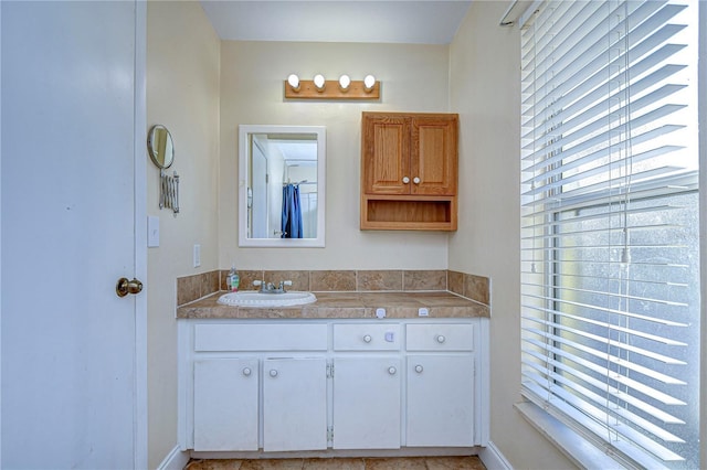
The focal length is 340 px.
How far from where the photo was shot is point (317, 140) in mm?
2252

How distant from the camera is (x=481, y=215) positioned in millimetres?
1817

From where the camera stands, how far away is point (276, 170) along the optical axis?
224 centimetres

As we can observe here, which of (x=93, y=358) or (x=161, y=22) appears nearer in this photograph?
(x=93, y=358)

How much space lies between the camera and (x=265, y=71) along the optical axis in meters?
2.28

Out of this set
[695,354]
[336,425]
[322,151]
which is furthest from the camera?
[322,151]

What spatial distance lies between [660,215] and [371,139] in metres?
1.50

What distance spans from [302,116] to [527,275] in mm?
1667

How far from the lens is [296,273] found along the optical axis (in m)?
2.25

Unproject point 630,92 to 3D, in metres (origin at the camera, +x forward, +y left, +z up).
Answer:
(0.92, -0.75, 0.39)

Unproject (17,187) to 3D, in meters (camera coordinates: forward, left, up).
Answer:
(0.84, 0.83, 0.12)

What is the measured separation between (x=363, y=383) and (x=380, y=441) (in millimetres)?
308

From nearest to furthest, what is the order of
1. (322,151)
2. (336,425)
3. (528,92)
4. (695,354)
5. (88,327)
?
(695,354) < (88,327) < (528,92) < (336,425) < (322,151)

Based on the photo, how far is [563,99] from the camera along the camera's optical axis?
3.85 ft

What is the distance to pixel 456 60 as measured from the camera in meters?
2.19

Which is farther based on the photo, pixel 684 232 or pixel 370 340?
pixel 370 340

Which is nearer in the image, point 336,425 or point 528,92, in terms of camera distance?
point 528,92

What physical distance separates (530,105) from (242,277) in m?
1.87

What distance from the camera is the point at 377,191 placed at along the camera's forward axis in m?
2.13

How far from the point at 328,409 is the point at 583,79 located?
5.76 feet

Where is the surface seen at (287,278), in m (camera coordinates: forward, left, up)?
(2.24, 0.43, -0.29)

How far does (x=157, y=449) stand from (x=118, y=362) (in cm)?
55

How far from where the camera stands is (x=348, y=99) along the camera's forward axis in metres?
2.27
